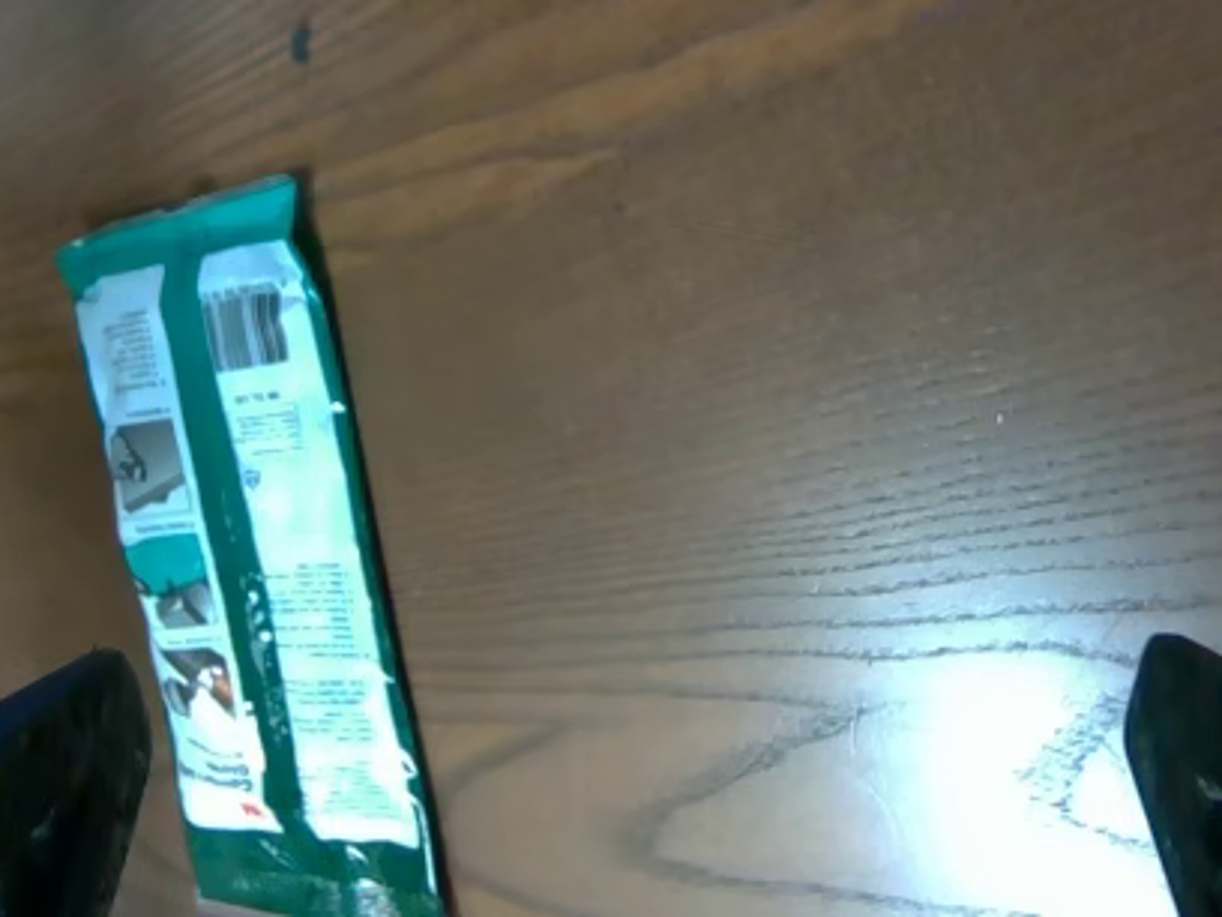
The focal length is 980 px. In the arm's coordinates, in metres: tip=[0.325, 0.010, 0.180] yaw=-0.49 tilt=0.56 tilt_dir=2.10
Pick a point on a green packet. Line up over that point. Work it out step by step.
Green packet: at (220, 394)
Where the gripper would land: (960, 416)
Gap right in the image ≈ -0.274 m
Gap up in the image ≈ -0.015 m (as if seen from straight overhead; perspective puts the point's pixel above the landing spot)
Image right, in the arm's axes = (cos(yaw), sin(yaw)) = (cos(-0.49), sin(-0.49)) = (0.882, -0.471)
Image up, in the arm's axes = (-sin(yaw), cos(yaw)) = (0.471, 0.882)
Move = gap right × image right + gap up × image up = -0.274 × (0.882, -0.471) + (-0.015) × (0.471, 0.882) = (-0.249, 0.116) m
New position = tip + move = (0.325, 0.010) + (-0.249, 0.116) = (0.076, 0.126) m
Distance to move = √((-0.249)² + 0.116²) = 0.275 m
Lined up already (within 0.02 m)? 0.275 ≥ 0.02, so no
